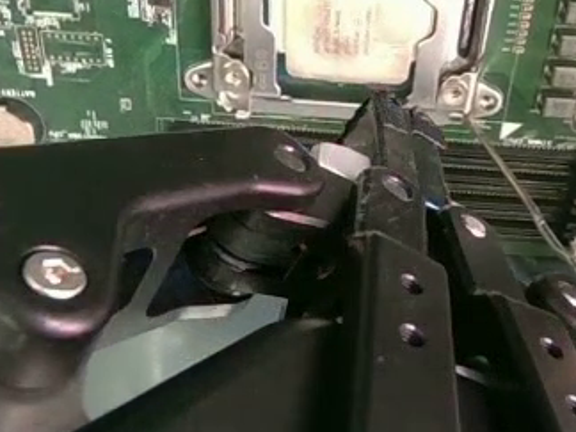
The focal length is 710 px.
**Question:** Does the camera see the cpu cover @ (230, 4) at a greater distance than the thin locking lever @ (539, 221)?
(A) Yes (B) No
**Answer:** B

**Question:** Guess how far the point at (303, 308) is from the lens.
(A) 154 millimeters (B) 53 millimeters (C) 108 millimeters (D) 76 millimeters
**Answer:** C

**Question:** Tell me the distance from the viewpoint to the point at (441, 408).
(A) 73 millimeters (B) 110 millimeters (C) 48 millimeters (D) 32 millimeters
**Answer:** A

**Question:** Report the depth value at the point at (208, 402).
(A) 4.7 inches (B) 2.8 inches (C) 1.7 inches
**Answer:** B

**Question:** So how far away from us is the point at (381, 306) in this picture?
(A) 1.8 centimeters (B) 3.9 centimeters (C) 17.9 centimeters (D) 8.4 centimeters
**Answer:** D

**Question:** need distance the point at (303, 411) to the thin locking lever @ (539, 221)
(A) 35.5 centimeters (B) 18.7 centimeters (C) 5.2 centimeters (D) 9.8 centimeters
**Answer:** B

